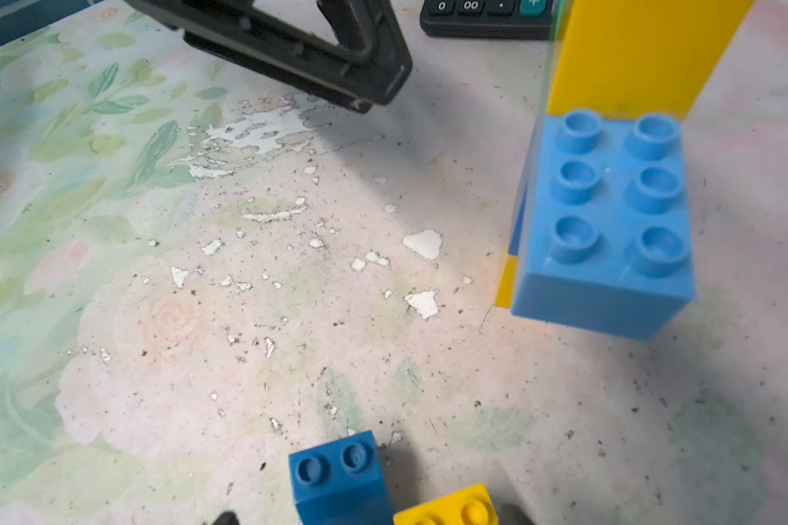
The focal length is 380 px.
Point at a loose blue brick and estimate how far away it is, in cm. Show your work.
Position in the image: (340, 493)
Edge pixels: (296, 508), (384, 482)
Size in the image = sqrt((384 - 296)**2 + (508 - 482)**2) = 92 px
True size ~ 3.1 cm
Distance = focal length * true size / size in the image = 380 * 3.1 / 92 = 12.8 cm
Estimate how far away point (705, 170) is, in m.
0.209
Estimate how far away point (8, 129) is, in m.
0.331
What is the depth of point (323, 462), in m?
0.134
